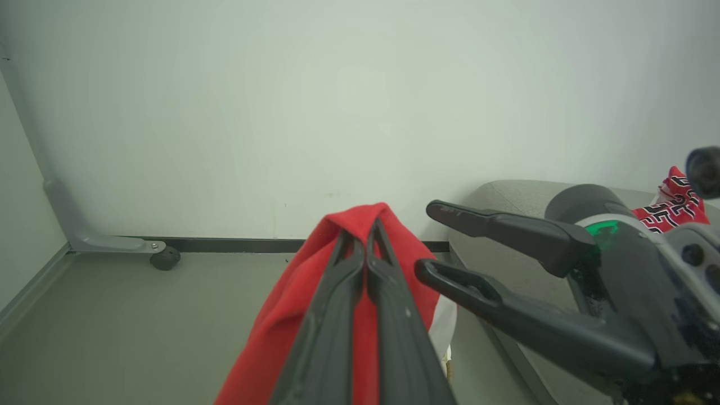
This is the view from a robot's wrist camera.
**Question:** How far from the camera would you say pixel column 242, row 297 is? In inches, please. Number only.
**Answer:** 26.7

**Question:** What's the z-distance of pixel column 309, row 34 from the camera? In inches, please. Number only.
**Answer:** 20.9

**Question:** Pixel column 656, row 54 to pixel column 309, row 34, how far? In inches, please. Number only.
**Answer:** 36.4

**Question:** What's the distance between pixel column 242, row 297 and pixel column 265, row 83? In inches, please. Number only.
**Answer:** 19.9

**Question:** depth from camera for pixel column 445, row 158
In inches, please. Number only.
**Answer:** 29.9

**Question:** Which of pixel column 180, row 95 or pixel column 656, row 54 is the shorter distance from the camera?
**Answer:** pixel column 180, row 95

